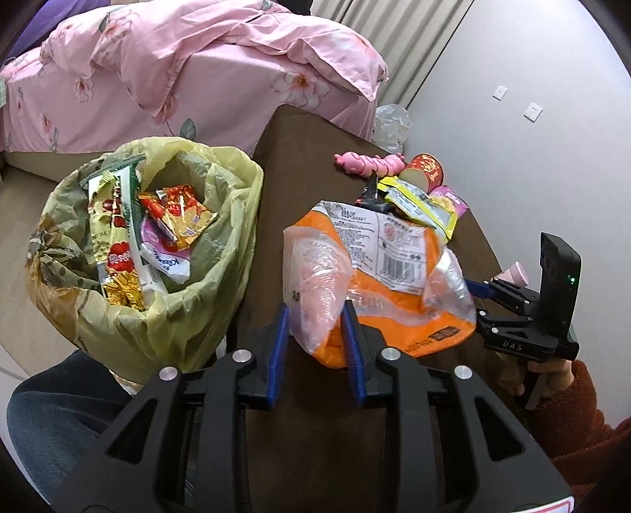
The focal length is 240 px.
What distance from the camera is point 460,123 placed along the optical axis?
1133 millimetres

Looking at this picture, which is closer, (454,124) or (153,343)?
(153,343)

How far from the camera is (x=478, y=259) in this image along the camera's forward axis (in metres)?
0.386

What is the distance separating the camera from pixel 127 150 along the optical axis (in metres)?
0.204

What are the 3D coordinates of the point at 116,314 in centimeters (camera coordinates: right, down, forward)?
(-13.0, 4.1, 11.7)

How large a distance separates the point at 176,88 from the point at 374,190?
462 millimetres

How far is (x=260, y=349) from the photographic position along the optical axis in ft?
0.276

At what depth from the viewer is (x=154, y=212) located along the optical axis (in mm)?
204

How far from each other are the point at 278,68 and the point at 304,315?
1.492ft

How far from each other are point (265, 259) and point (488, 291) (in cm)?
25.5

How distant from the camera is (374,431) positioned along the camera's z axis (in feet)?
0.424

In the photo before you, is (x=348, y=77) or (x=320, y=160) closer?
(x=320, y=160)

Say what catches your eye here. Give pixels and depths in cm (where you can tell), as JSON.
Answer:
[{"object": "orange bag", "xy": [394, 276]}, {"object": "red packet", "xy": [178, 215], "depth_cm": 21.3}, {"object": "bin bag", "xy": [221, 276], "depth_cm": 17.2}]

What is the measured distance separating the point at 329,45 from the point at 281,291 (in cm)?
43.5

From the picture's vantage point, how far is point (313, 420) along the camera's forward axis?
4.79 inches

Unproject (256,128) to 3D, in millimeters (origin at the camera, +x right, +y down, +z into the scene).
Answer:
(-118, -259, 452)

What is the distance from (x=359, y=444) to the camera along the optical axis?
0.395ft

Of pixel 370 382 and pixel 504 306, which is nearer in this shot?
pixel 370 382
